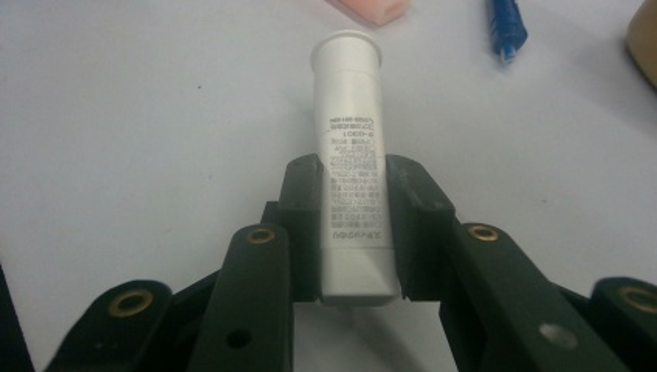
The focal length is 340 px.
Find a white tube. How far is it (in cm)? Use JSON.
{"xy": [358, 275], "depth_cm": 8.0}
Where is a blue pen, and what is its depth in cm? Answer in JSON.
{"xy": [505, 20], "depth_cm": 16.3}
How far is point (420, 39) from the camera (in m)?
0.168
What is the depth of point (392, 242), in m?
0.084
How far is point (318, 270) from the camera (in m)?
0.080
